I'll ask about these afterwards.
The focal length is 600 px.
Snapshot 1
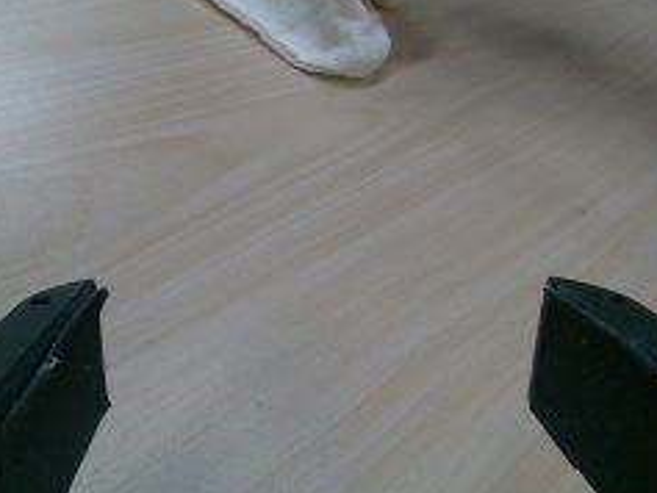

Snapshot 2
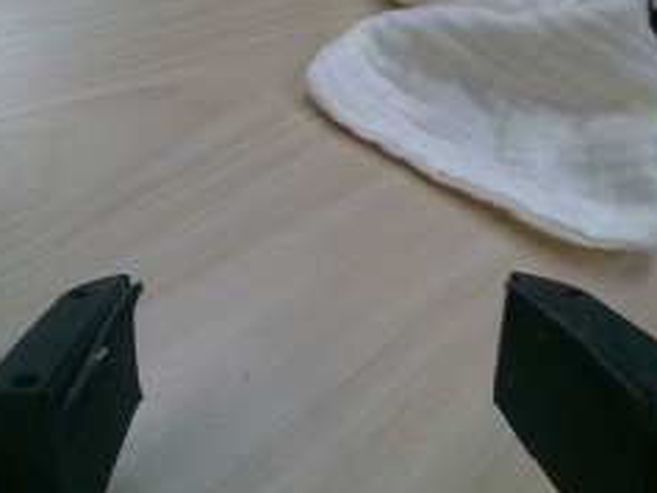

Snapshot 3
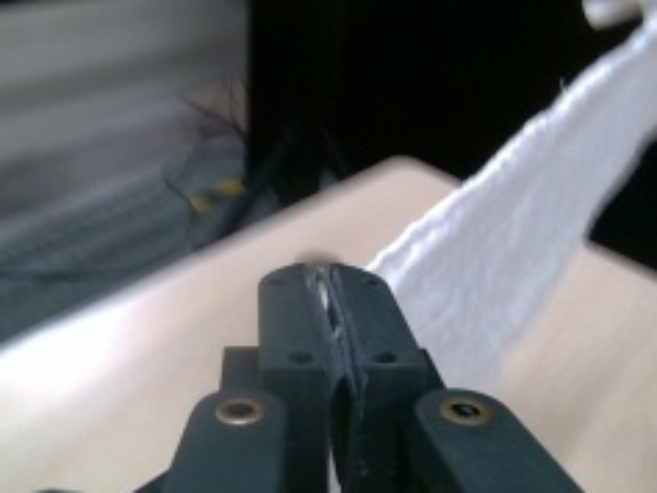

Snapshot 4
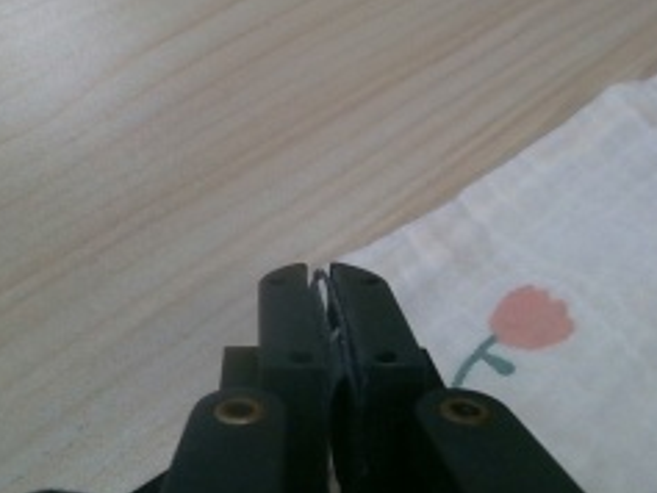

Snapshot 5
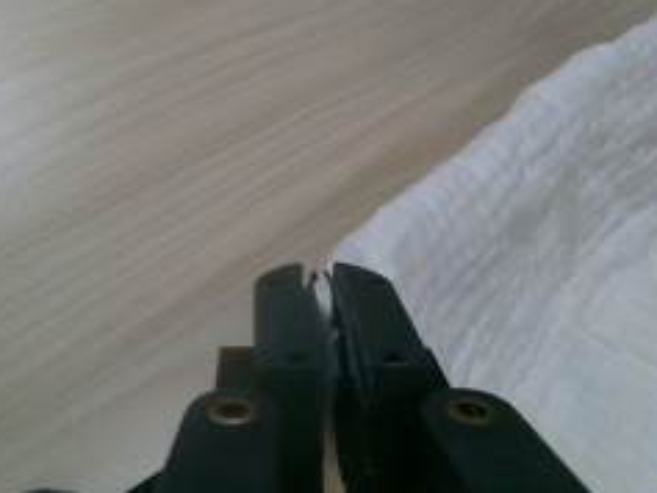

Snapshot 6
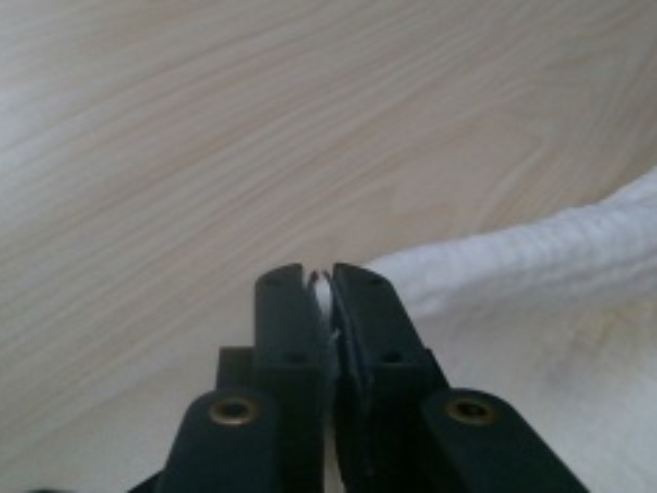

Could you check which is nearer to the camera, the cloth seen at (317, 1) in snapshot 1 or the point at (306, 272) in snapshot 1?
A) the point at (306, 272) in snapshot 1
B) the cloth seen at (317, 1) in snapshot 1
A
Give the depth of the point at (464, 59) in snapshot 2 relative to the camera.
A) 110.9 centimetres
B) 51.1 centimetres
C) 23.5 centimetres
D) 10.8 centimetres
C
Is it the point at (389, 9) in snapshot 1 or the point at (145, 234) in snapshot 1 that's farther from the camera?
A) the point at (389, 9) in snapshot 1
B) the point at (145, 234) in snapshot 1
A
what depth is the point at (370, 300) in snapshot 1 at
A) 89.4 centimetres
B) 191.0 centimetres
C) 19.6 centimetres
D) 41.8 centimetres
C
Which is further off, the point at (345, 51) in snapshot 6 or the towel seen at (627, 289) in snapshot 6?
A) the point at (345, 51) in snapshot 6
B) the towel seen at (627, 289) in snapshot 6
A
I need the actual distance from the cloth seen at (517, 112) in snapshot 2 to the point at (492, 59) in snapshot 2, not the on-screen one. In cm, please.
2.2 centimetres
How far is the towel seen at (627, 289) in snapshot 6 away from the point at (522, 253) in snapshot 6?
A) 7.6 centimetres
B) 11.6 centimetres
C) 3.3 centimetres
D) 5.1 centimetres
D
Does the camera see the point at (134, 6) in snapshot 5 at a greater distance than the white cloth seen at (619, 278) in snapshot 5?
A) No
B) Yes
B
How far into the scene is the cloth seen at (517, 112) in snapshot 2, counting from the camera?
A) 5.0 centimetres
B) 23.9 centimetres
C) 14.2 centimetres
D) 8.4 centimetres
B
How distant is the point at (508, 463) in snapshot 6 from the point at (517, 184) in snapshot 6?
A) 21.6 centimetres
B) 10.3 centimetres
A
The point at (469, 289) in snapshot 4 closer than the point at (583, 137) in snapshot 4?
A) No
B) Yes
B
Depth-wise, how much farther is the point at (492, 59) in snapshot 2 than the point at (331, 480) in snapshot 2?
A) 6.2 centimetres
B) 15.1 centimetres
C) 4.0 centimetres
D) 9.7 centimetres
D
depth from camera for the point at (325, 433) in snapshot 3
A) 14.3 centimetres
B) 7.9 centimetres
B
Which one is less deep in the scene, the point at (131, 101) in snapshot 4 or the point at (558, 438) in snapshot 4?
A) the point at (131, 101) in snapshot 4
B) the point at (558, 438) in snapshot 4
B
